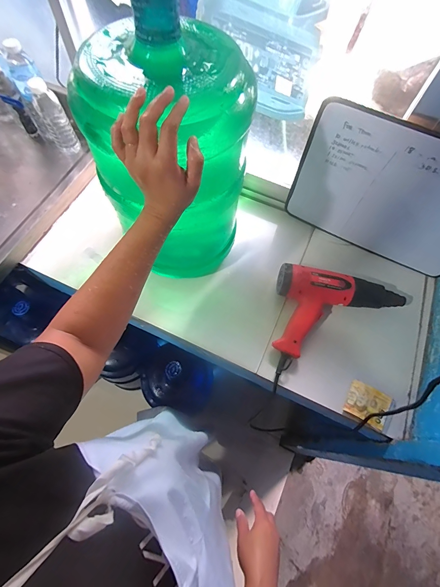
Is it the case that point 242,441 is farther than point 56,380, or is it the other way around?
point 242,441

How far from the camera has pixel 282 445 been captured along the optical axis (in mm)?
1246

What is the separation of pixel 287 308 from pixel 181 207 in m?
0.35

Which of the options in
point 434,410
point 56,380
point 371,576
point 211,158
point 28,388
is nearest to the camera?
point 28,388

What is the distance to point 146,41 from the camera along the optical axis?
349 millimetres

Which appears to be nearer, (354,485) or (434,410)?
(434,410)

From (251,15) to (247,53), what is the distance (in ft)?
0.16

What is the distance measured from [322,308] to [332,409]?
0.642ft

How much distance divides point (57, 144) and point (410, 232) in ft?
2.73

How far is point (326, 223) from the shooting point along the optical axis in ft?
2.33

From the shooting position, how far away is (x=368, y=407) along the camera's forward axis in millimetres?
555

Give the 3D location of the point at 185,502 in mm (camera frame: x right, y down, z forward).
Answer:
(-33, 201, 286)

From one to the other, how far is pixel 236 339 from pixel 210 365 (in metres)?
0.43

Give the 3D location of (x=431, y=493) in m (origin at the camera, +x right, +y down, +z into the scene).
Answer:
(0.900, 0.852, 1.265)

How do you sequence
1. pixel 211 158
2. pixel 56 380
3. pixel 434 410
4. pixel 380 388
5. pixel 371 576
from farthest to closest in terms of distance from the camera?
pixel 371 576 > pixel 380 388 > pixel 434 410 > pixel 211 158 > pixel 56 380

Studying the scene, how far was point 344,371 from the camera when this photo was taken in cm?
60.5

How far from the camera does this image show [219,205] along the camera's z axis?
0.50 metres

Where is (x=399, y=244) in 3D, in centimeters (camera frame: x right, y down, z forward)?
(40.0, -11.0, 66.3)

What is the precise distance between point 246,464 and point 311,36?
4.335ft

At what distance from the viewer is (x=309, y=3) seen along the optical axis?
0.43m

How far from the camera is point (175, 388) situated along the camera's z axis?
41.33 inches

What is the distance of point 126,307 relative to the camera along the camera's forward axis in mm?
399

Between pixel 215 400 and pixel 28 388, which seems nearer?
pixel 28 388
